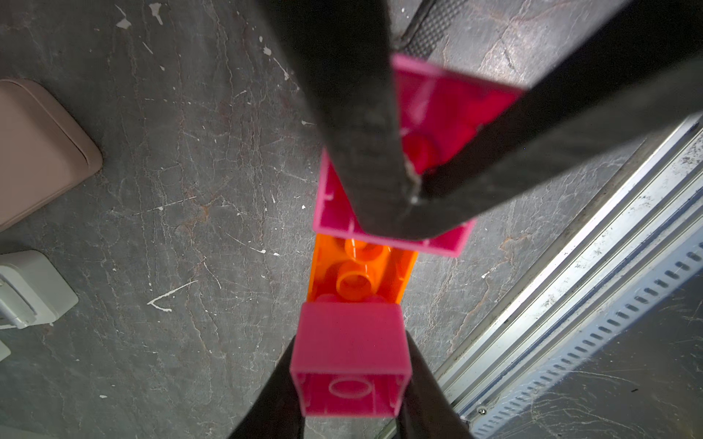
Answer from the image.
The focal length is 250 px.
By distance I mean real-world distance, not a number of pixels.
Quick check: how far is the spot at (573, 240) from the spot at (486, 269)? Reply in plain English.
The straight-line distance between the spot at (573, 240) and the spot at (486, 269) is 77 millimeters.
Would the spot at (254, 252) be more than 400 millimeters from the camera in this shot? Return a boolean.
false
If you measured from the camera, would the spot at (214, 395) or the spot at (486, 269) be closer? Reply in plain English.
Comparing the spot at (214, 395) and the spot at (486, 269), the smaller distance from the camera belongs to the spot at (486, 269).
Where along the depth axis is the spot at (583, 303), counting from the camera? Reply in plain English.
The spot at (583, 303) appears at a camera distance of 250 millimeters.
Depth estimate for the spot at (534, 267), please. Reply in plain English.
In this image, the depth of the spot at (534, 267) is roughly 234 millimeters.
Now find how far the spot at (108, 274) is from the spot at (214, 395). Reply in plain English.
From the spot at (214, 395) to the spot at (108, 274) it is 198 millimeters.
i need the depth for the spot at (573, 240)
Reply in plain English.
The range from the camera to the spot at (573, 240) is 222 millimeters.
